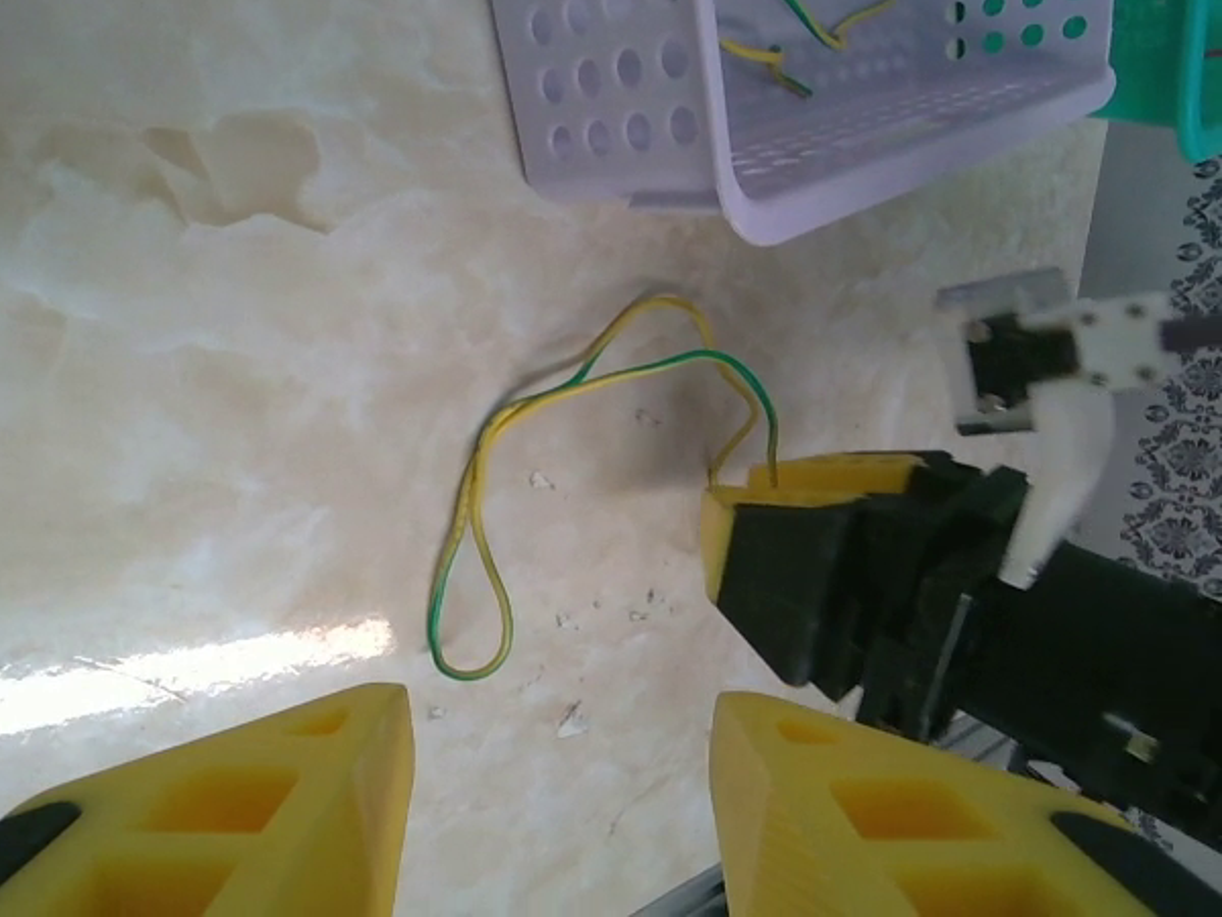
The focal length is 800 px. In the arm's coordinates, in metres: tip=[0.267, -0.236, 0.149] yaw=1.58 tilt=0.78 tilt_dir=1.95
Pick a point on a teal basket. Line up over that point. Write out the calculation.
Teal basket: pixel (1165, 19)
Spot straight below the gripper: (181, 495)
Error right in the image ≈ 0.342 m
Error up in the image ≈ 0.151 m
Image right, in the arm's axes = (cos(yaw), sin(yaw)) = (cos(1.58), sin(1.58)) = (-0.009, 1.000)
Image up, in the arm's axes = (-sin(yaw), cos(yaw)) = (-1.000, -0.009)
Move = error right * image right + error up * image up = 0.342 * (-0.009, 1.000) + 0.151 * (-1.000, -0.009) = (-0.154, 0.341) m
New position = tip + move = (0.267, -0.236) + (-0.154, 0.341) = (0.113, 0.105) m
Distance to move = sqrt((-0.154)^2 + 0.341^2) = 0.374 m
Lined up to begin with (within 0.02 m)? 0.374 >= 0.02, so no
